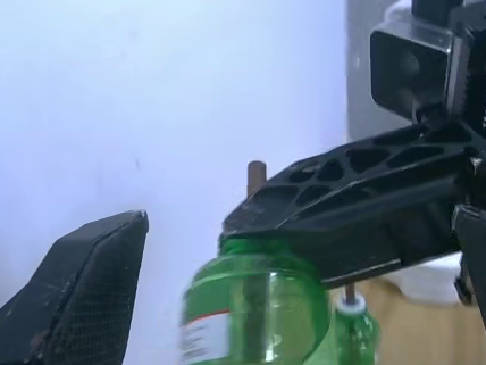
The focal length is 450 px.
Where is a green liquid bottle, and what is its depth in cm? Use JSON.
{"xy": [274, 356], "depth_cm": 9.8}
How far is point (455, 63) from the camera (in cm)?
12.5
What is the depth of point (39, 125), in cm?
22.6
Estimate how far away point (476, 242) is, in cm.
9.2
